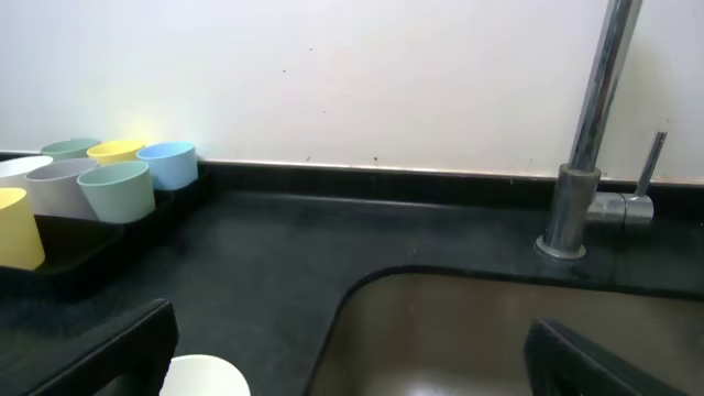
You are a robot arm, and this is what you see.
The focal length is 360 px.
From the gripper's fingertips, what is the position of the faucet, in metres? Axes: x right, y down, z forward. (0.230, -0.031, 0.256)
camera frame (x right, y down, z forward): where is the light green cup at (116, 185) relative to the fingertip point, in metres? (-0.264, -0.053, 0.306)
